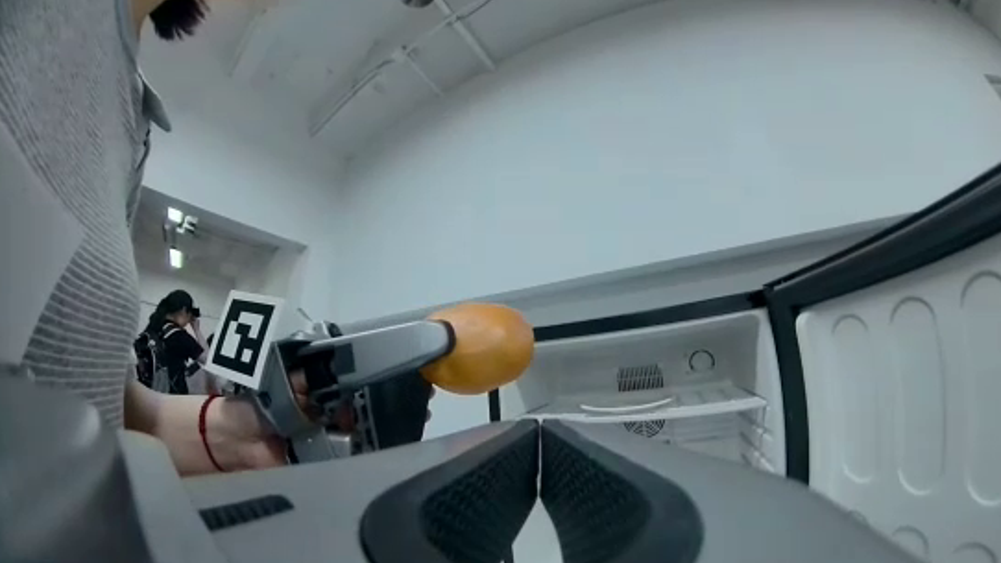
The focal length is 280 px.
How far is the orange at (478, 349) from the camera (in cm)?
19.7
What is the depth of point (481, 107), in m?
1.59
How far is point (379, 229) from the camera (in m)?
1.80
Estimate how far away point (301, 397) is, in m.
0.15
